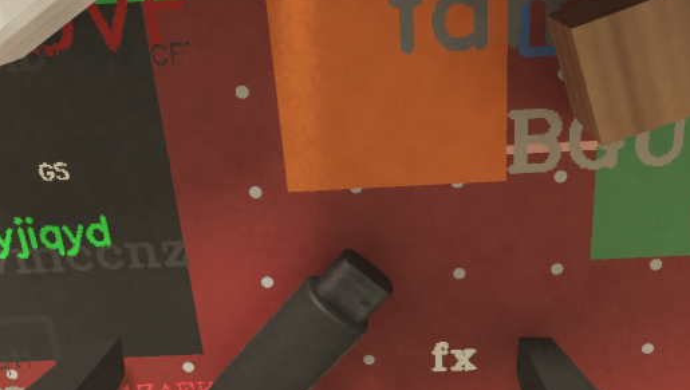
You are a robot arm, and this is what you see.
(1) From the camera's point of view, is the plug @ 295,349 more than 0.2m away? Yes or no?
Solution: no
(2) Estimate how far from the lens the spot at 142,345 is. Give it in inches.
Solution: approximately 6.0in
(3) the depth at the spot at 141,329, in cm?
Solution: approximately 15.2cm
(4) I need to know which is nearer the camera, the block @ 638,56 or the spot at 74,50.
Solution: the block @ 638,56
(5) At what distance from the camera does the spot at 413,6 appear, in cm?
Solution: approximately 12.6cm
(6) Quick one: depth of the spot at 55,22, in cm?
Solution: approximately 12.1cm
